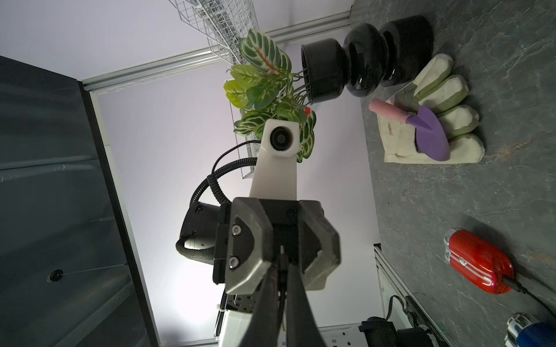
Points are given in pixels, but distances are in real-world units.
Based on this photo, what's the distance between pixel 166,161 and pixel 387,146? approx 29.4 in
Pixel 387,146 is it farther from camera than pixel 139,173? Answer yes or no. No
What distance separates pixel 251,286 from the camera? 4.4 in, roughly.
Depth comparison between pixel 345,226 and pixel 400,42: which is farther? It's pixel 345,226.
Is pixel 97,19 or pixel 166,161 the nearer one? Pixel 97,19, I think.
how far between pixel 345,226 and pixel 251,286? Around 25.2 in.
